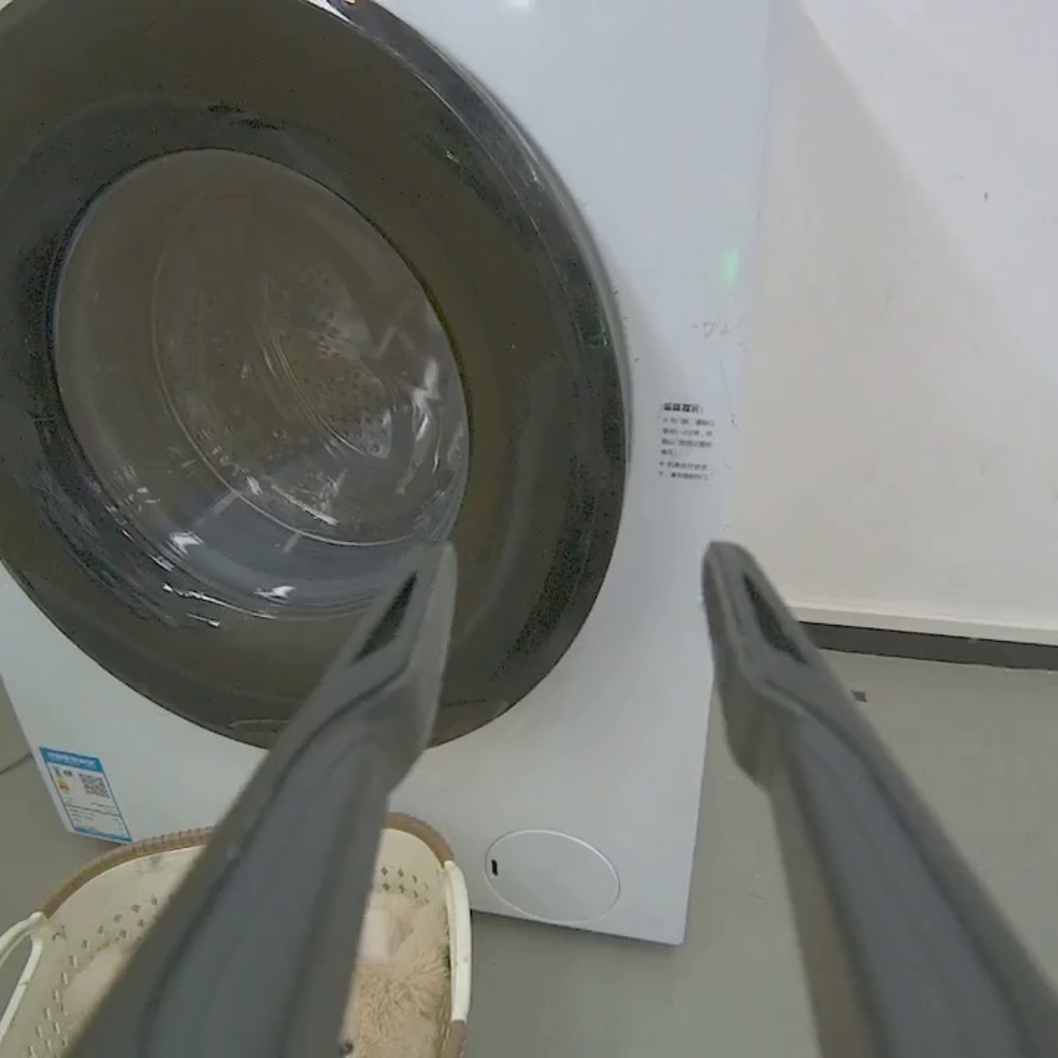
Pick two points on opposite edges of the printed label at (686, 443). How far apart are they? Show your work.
Real size: about 4.5 cm
Opposite edges: (685, 480), (689, 403)
Apparent size = sqrt((689 - 685)^2 + (480 - 403)^2) = 77 px
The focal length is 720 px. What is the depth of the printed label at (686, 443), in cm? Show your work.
Distance = focal length * real size / apparent size = 720 * 4.5 / 77 = 42.1 cm
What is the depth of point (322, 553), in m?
0.55
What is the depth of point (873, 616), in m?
0.98
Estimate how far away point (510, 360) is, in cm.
37.5
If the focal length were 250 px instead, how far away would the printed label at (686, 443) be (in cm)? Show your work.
Distance = focal length * real size / apparent size = 250 * 4.5 / 77 = 14.6 cm
